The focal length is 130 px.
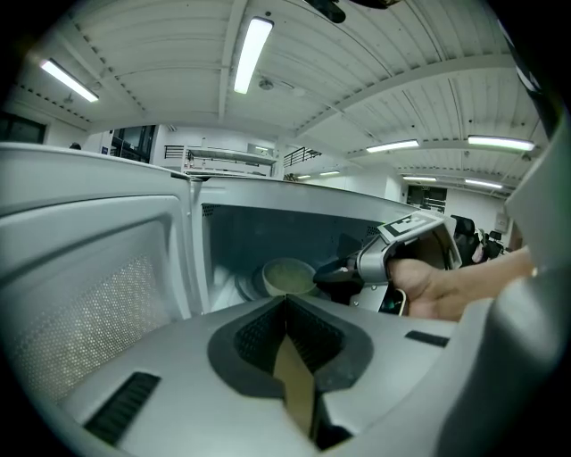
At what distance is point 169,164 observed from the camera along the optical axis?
12.349 ft

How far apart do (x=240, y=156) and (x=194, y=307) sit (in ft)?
9.850

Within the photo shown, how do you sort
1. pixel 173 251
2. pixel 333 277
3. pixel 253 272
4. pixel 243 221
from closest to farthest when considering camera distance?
1. pixel 173 251
2. pixel 333 277
3. pixel 253 272
4. pixel 243 221

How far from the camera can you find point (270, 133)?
9.607 ft

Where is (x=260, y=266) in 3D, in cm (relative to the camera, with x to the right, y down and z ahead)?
(-6.7, 10.4, 36.3)

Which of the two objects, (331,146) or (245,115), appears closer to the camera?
(245,115)

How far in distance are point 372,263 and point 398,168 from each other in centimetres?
597.7

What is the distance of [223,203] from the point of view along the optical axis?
0.506ft

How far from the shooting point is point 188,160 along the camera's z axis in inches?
83.05

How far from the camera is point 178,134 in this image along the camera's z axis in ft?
10.600

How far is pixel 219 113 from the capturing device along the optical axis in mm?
2150

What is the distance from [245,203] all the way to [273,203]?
0.109 feet

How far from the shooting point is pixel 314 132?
9.832 ft

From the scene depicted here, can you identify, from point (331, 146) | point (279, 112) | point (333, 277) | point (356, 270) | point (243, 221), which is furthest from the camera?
point (331, 146)

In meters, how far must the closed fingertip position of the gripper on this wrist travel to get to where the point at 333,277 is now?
0.091

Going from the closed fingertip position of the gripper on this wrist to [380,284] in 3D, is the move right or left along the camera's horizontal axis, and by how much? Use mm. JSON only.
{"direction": "right", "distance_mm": 84}

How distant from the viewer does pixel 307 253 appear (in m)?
0.429

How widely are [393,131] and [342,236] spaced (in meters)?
3.654

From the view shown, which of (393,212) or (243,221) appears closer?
(393,212)

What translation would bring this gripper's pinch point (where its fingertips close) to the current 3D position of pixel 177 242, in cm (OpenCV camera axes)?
(-12.2, -3.9, 0.9)

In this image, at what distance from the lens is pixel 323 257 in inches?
16.84

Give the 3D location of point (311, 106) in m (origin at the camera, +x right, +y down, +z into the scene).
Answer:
(0.517, -2.383, 2.065)

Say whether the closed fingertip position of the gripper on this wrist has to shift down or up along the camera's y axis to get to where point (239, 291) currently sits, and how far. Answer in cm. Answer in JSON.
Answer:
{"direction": "down", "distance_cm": 7.5}

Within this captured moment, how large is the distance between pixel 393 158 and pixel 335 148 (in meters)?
1.887

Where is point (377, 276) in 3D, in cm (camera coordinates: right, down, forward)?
(8.9, 4.5, 11.1)

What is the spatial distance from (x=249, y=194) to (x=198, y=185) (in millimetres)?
65

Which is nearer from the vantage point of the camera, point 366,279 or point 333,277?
point 366,279
